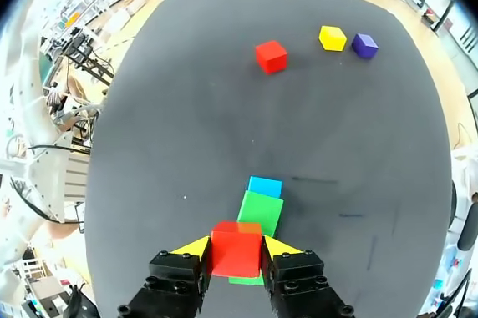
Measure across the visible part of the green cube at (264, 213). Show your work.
Real size ≈ 2.9 cm
Opposite edges: (241, 207), (278, 218)
Size in pixels = √((278 − 241)² + (218 − 207)²) = 39 px
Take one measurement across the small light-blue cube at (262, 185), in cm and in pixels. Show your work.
Real size ≈ 3.0 cm
Opposite edges: (249, 182), (280, 190)
Size in pixels = √((280 − 249)² + (190 − 182)²) = 32 px
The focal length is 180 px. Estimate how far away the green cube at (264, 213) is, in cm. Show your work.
Distance from the camera = focal length × real size / size in pixels = 180 × 2.9 / 39 = 13.4 cm
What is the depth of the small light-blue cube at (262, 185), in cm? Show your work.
Distance from the camera = focal length × real size / size in pixels = 180 × 3.0 / 32 = 16.9 cm
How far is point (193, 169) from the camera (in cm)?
20.2
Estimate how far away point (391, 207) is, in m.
0.162
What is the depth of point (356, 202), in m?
0.172
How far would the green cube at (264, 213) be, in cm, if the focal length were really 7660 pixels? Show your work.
Distance from the camera = focal length × real size / size in pixels = 7660 × 2.9 / 39 = 569.6 cm
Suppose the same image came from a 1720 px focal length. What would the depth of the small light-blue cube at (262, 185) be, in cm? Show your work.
Distance from the camera = focal length × real size / size in pixels = 1720 × 3.0 / 32 = 161.2 cm
